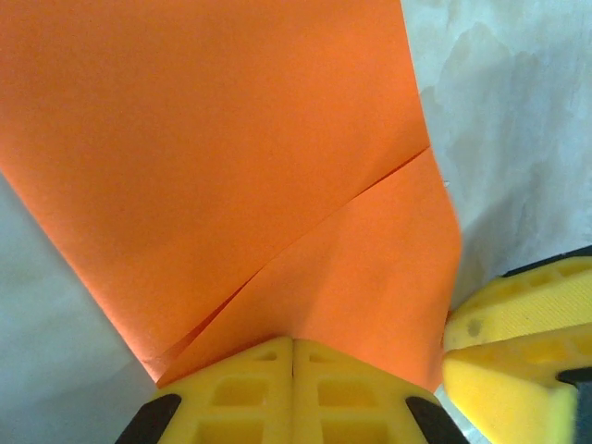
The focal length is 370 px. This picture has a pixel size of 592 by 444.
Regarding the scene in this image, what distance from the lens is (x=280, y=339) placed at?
0.089 meters

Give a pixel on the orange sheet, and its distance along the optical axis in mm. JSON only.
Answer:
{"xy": [214, 149], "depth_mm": 73}

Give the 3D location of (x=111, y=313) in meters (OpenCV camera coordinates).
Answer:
(-0.033, 0.016, 0.067)

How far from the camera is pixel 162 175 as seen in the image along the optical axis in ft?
0.222

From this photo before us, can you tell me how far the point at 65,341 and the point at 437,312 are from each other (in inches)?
4.63

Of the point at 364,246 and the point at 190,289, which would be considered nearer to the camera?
the point at 190,289

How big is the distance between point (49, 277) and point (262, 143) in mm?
47

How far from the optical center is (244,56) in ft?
0.238

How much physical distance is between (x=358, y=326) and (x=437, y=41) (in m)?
0.088

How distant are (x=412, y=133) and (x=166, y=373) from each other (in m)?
0.090

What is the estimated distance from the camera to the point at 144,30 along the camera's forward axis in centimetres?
6.1

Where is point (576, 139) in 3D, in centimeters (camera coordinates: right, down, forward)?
(14.8, -4.4, 18.6)

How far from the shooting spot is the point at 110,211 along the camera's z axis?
2.51 inches

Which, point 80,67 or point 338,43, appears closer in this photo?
point 80,67

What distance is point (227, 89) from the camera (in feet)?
0.236

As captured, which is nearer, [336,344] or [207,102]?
[207,102]

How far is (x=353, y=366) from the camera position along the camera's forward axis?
0.246 ft

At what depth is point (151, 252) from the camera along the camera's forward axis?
69 millimetres
